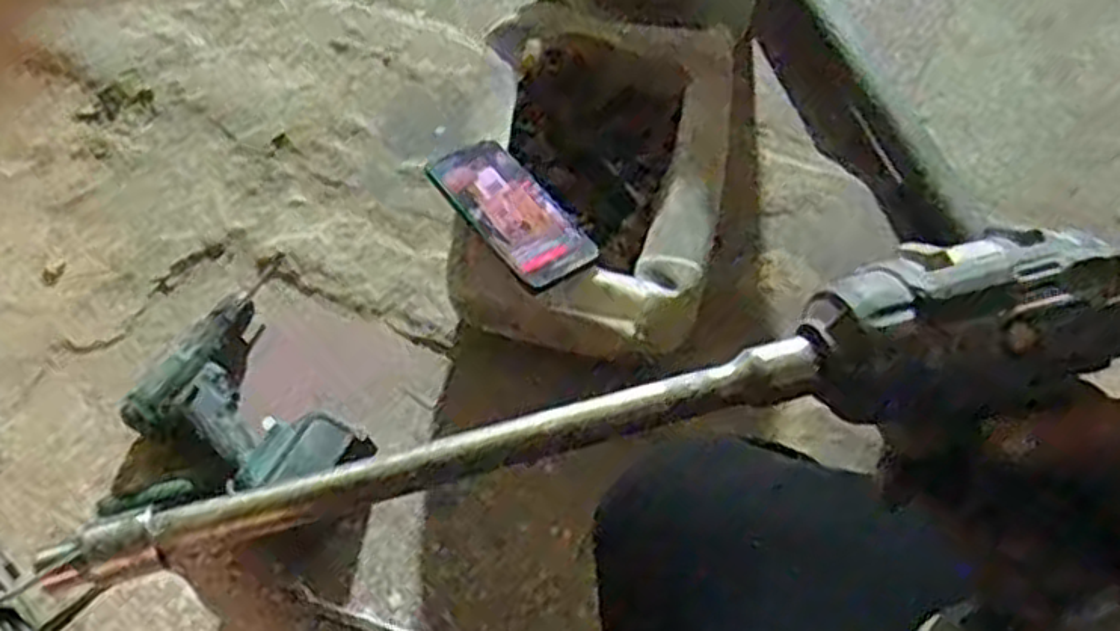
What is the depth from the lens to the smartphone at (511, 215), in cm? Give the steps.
Edge pixels: (454, 150), (570, 275)
Real size across the view ≈ 14.5 cm
Apparent size = √((570 − 454)² + (275 − 150)²) = 171 px
Focal length ≈ 1000 px
Distance = focal length × real size / apparent size = 1000 × 14.5 / 171 = 84.8 cm
